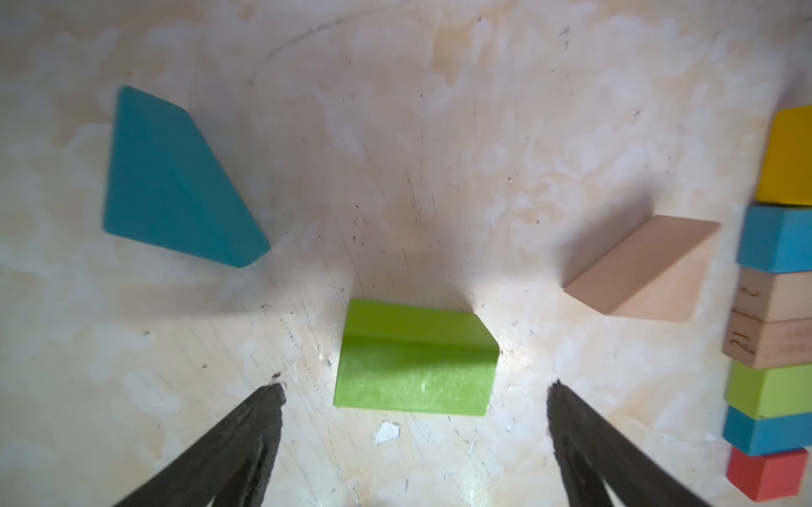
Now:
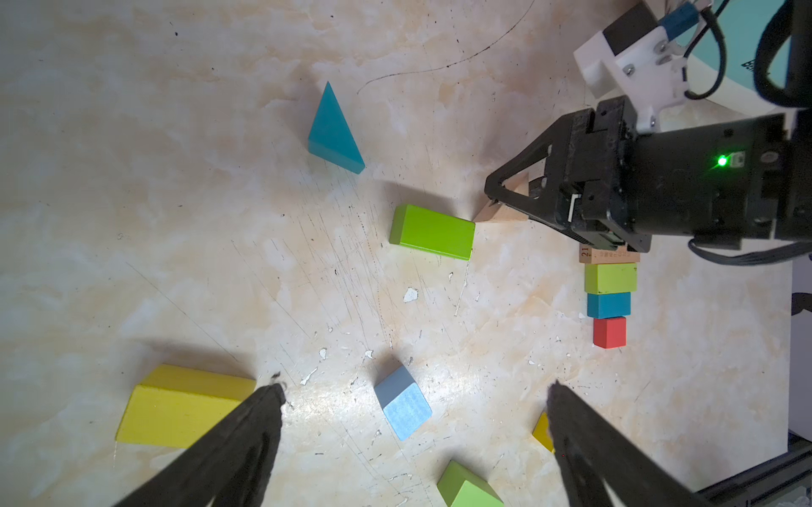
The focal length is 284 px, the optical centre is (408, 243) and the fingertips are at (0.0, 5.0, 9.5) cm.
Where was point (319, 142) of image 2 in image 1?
[125, 233]
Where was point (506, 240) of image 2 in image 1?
[572, 330]
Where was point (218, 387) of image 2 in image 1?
out of view
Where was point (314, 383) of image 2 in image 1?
out of view
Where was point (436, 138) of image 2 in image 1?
[428, 154]
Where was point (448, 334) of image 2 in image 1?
[455, 481]
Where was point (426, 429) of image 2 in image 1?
out of view
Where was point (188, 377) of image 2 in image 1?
out of view
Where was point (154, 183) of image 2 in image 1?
out of view
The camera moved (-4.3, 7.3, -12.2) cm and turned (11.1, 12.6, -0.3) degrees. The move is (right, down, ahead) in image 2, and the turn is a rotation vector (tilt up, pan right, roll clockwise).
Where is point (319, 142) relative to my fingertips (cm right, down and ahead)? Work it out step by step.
Match in image 1: (125, 233)
Lens distortion: small
With the camera's turn undone = (125, 233) rotated by (-11.1, -12.6, 0.3) degrees = (-44, 292)
Parallax in x = -44 - 319 = -363 px
Pixels from centre = -44 - 408 = -452 px
Depth = (focal length × move right - pixels from centre × move ahead) / parallax = (284 × (-4.3) - (-452) × (-12.2)) / (-363) = (-1221.2 - 5514.4) / (-363) = -6735.6 / (-363) = 18.6 cm
Right of the camera ≈ -5.8 cm
Down from the camera ≈ -6.2 cm
From the fingertips = (right, down, depth) - fingertips = (-5.8, -6.2, 18.6) - (0.0, 5.0, 9.5) = (-5.8, -11.2, 9.1) cm
Is that point where the fingertips would close? no
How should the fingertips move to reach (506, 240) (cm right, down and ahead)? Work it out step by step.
Match in image 1: (572, 330)
Lens distortion: small
With the camera's turn undone = (572, 330) rotated by (-11.1, -12.6, 0.3) degrees = (505, 383)
Parallax in y = 383 - 240 = 143 px
Pixels from centre = 383 - 243 = 140 px
Depth = (focal length × move down - pixels from centre × move ahead) / parallax = (284 × 7.3 - 140 × (-12.2)) / 143 = (2073.2 - (-1708)) / 143 = 3781.2 / 143 = 26.4 cm
Right of the camera = (x - centre x) × depth / focal length = (506 - 408) × 26.4 / 284 = 9.1 cm
Down from the camera = (y - centre y) × depth / focal length = (240 - 243) × 26.4 / 284 = -0.3 cm
From the fingertips = (right, down, depth) - fingertips = (9.1, -0.3, 26.4) - (0.0, 5.0, 9.5) = (9.1, -5.3, 16.9) cm
Is that point where the fingertips would close? no
